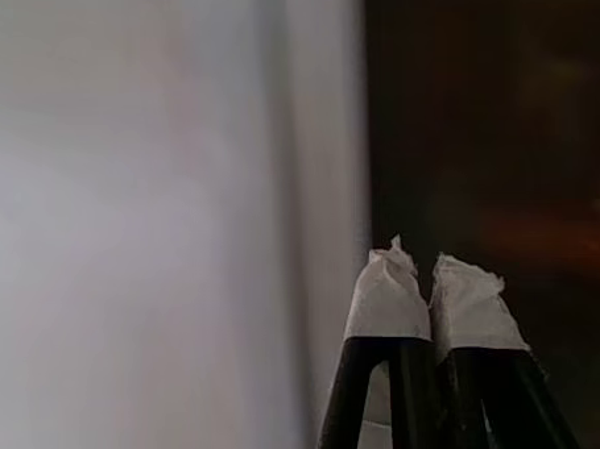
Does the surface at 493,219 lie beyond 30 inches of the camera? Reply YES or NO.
NO
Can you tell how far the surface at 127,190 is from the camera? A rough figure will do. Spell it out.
twenty-eight inches
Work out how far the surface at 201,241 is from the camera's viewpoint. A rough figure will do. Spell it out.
twenty-eight inches
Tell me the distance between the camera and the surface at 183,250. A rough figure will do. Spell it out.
twenty-eight inches
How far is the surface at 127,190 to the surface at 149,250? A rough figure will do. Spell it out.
two inches
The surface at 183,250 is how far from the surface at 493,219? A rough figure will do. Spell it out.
fourteen inches
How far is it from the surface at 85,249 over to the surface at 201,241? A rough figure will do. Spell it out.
five inches
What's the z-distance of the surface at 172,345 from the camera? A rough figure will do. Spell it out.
thirty inches
